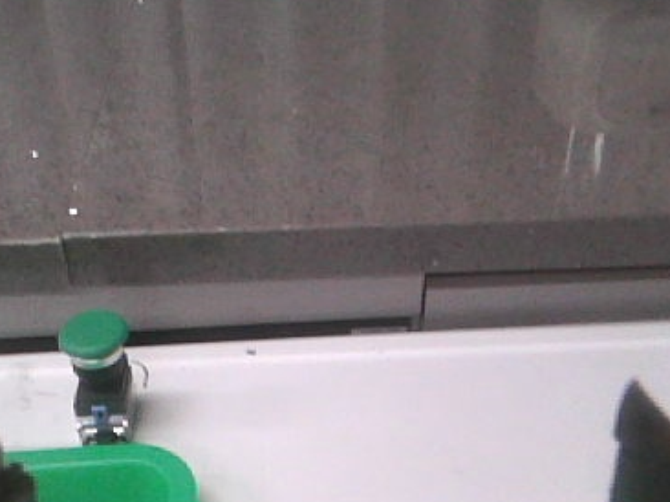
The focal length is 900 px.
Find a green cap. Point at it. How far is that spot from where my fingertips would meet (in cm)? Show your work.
Where the fingertips would meet: at (319, 491), depth ~ 11.7 cm
Green cap: at (92, 334), depth ~ 50.2 cm
Ahead = object depth - fingertip depth = 50.2 - 11.7 = 38.5 cm
Right of the fingertips ~ -11.7 cm
Down from the fingertips ~ 1.8 cm
Straight-line distance = sqrt(ahead**2 + right**2 + down**2) = sqrt(38.5**2 + (-11.7)**2 + 1.8**2) = 40.3 cm
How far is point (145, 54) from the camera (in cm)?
78.8
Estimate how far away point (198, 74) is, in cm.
75.2
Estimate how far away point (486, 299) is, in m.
0.611
